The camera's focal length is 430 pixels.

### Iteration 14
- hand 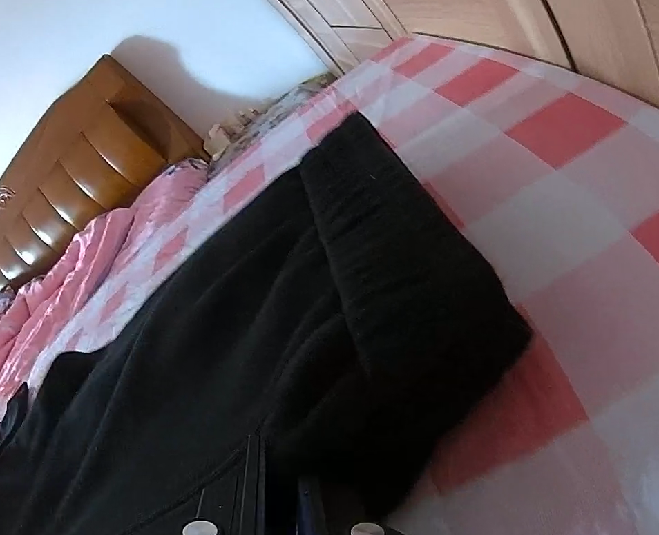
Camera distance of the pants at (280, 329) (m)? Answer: 0.203 m.
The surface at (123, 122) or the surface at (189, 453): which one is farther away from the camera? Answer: The surface at (123, 122).
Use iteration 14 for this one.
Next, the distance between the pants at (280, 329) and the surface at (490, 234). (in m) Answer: 0.110 m.

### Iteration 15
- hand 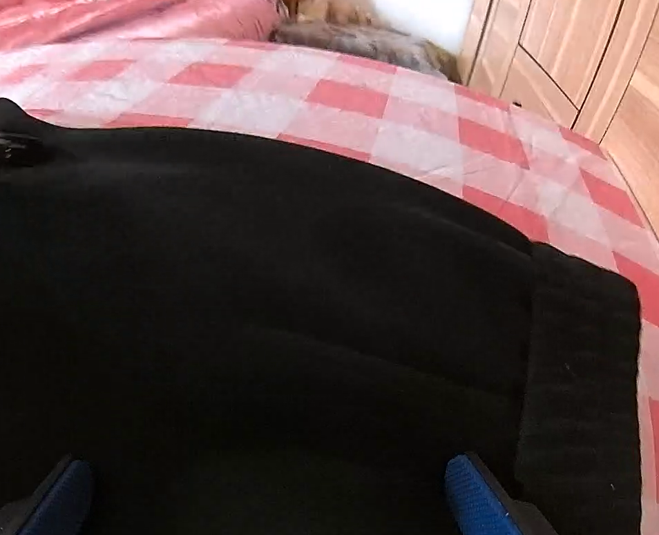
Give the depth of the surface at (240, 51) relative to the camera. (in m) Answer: 0.356 m.
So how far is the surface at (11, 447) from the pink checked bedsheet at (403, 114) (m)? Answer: 0.297 m.
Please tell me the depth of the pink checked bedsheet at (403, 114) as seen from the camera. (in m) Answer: 0.293 m.
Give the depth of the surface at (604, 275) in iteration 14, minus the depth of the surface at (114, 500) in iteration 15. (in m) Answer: 0.055 m.
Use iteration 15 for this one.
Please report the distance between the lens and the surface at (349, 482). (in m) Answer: 0.094 m.
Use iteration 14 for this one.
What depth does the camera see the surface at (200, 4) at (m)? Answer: 1.374 m.
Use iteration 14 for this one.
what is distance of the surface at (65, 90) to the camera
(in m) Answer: 1.429 m.
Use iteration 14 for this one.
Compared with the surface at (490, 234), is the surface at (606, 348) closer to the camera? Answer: Yes.
